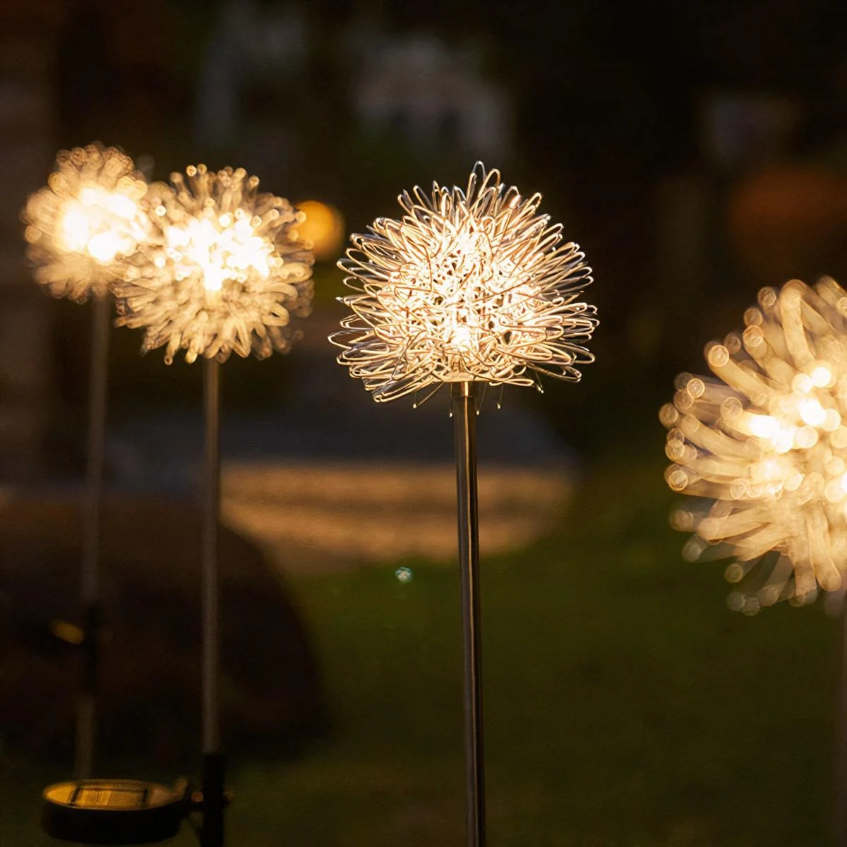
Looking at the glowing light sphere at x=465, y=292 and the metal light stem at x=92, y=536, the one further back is the metal light stem.
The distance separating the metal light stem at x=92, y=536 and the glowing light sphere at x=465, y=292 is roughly 0.5 m.
